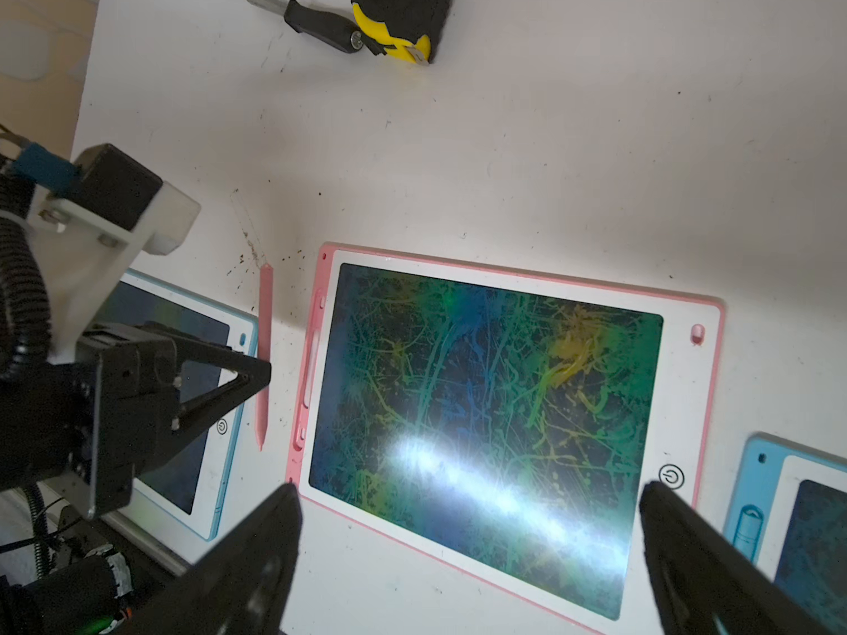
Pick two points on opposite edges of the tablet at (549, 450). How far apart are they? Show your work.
True span ≈ 27.9 cm
Endpoints: (297, 413), (698, 472)
Apparent span = sqrt((698 - 297)^2 + (472 - 413)^2) = 405 px
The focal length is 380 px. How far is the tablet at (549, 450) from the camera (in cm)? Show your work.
Depth = focal length * true span / apparent span = 380 * 27.9 / 405 = 26.2 cm
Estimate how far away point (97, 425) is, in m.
0.156
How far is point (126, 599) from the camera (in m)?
0.353
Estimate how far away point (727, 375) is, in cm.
20.7
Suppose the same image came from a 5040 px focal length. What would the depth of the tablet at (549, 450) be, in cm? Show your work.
Depth = focal length * true span / apparent span = 5040 * 27.9 / 405 = 347.2 cm
